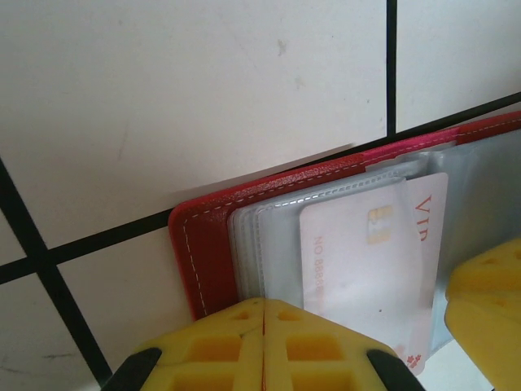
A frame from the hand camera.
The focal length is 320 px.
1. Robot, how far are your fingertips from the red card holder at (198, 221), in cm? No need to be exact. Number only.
4
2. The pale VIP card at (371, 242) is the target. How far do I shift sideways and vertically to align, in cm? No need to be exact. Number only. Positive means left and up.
[-3, 2]
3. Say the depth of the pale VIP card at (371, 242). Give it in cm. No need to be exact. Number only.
10
